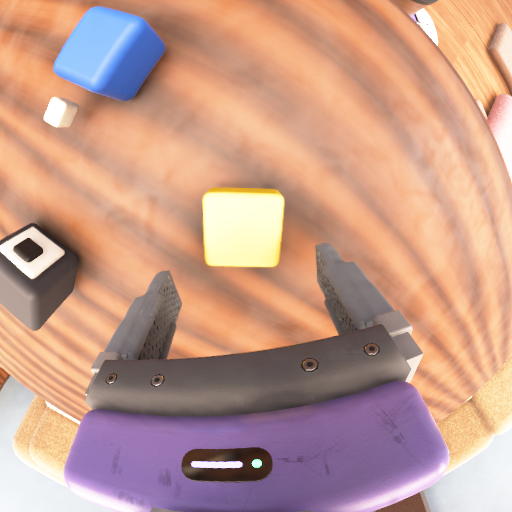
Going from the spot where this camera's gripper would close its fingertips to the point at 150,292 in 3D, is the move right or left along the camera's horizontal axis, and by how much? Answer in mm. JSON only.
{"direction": "left", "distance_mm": 52}

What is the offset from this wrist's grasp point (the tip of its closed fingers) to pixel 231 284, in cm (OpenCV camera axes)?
(-1.2, 1.0, 3.6)

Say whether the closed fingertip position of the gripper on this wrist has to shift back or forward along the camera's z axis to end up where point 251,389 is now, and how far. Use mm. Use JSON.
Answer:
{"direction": "back", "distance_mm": 100}

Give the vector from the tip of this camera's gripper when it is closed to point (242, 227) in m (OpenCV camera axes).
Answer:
(-0.001, -0.031, -0.010)

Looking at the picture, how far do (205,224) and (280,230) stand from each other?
4.7cm

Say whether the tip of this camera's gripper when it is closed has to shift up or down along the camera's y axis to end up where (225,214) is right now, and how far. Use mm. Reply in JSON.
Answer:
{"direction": "up", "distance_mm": 38}

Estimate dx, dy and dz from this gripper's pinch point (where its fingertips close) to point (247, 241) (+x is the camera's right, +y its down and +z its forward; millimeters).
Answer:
(2, -22, -6)

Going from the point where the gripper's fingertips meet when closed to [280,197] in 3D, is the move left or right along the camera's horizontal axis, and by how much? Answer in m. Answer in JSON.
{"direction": "right", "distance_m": 0.022}

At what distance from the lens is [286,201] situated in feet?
0.53

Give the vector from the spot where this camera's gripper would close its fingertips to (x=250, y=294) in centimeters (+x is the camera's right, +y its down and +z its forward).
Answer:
(0.3, 1.9, 4.1)

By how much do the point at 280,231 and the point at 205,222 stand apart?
1.84 inches

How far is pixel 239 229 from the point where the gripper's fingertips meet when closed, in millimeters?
31

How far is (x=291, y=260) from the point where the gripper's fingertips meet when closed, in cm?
4.7

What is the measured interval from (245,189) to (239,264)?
4.9 cm

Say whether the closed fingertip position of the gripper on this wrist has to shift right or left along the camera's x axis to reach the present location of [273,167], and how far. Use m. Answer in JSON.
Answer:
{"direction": "right", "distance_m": 0.019}

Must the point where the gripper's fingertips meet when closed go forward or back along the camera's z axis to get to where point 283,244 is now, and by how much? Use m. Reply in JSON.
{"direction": "forward", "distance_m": 0.023}

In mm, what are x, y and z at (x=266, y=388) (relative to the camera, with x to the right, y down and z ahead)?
(3, 33, 52)

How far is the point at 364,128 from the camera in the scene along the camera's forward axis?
140 mm

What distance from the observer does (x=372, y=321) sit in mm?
78

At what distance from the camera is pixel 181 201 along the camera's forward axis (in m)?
0.16
